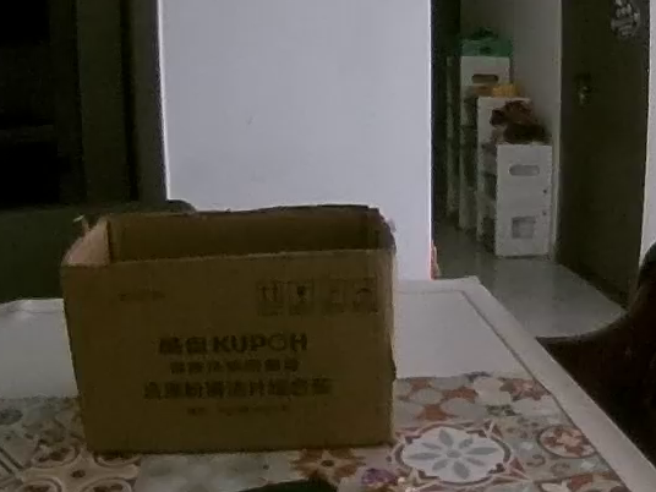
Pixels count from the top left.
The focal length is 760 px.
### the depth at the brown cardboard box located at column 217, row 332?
51.1 cm.

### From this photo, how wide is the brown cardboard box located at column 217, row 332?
22.6 cm.

